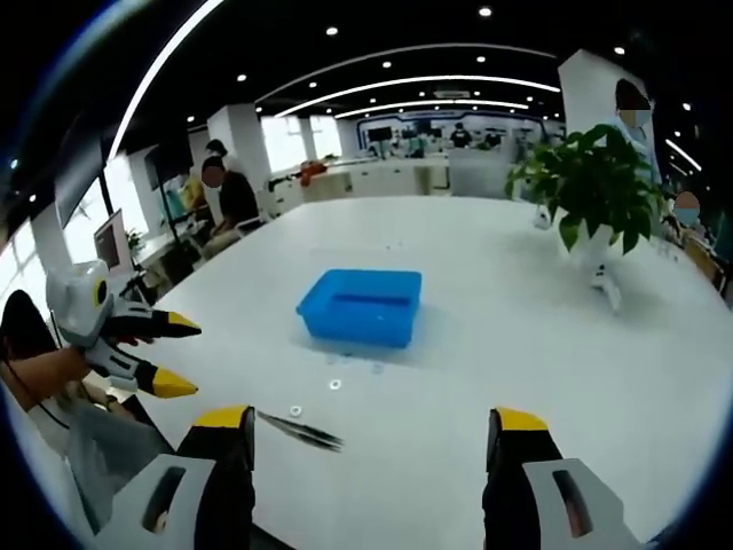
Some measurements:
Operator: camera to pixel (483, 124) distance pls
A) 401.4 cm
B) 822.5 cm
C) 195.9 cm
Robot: A
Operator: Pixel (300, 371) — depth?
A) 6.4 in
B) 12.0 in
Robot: B
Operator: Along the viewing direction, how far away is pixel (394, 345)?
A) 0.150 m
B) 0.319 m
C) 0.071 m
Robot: B
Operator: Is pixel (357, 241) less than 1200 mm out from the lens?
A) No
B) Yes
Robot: B
